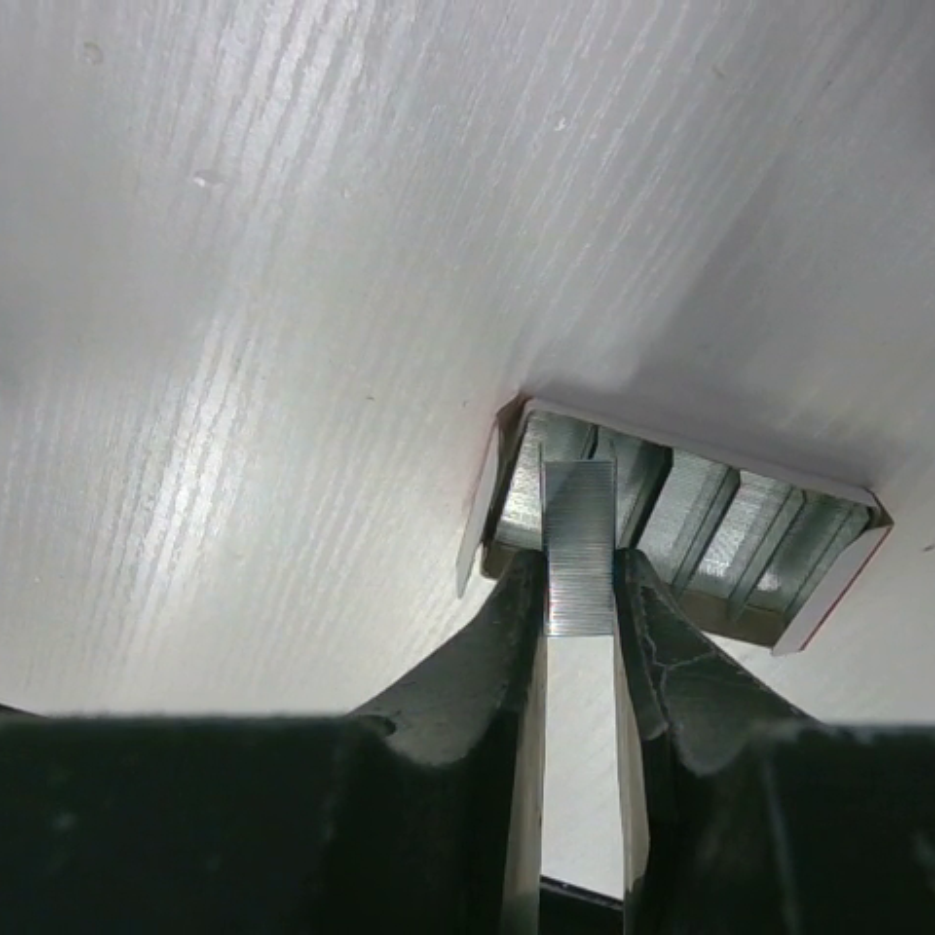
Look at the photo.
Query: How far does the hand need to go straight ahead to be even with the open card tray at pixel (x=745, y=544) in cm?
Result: 1 cm
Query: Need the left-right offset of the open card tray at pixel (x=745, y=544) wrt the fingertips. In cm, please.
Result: 3 cm to the right
